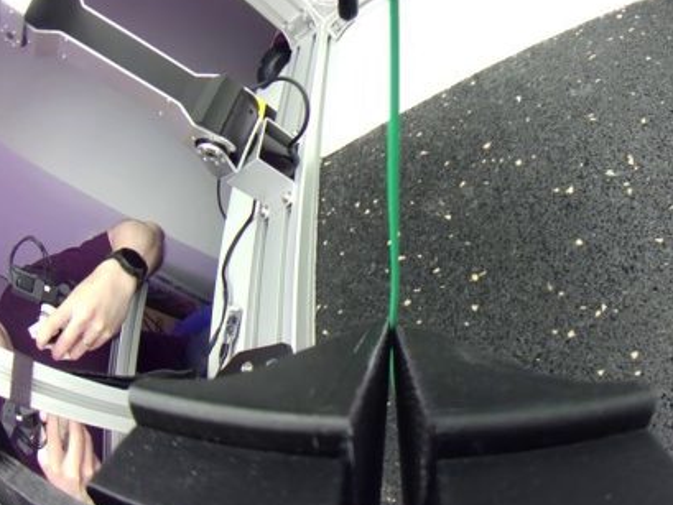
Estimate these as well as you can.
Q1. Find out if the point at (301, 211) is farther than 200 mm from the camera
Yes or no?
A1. yes

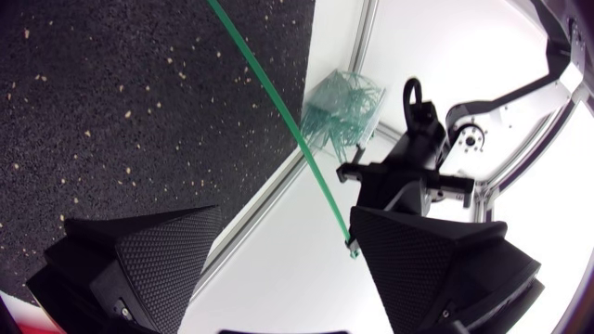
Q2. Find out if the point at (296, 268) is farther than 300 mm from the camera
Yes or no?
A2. yes

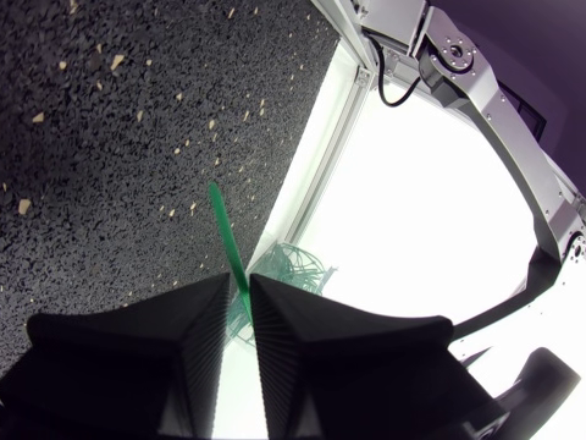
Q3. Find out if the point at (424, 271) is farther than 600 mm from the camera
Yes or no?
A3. yes

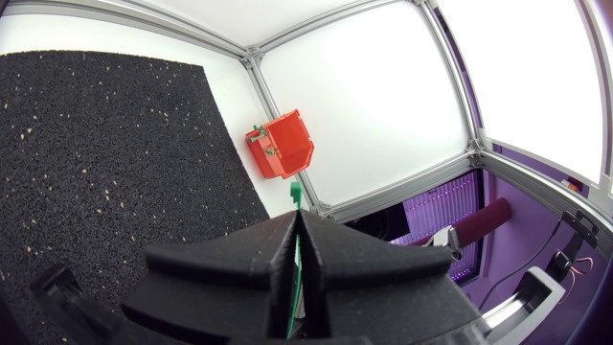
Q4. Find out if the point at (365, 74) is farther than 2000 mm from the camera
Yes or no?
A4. no

